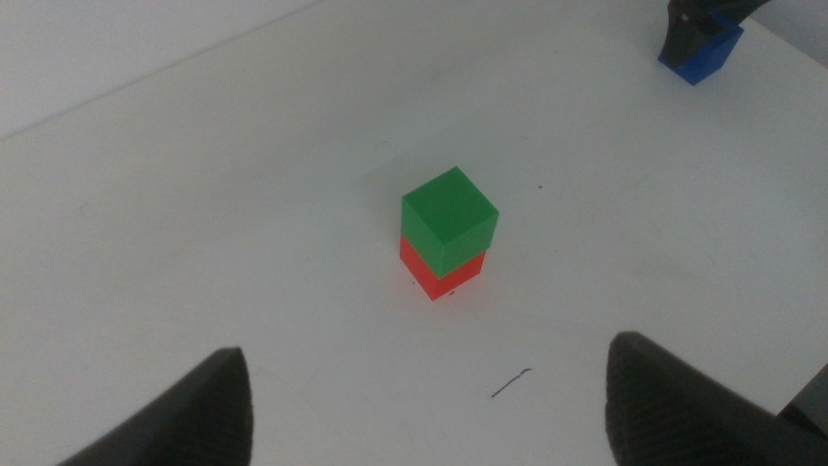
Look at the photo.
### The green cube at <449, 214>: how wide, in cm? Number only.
7

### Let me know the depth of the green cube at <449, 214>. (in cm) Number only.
40

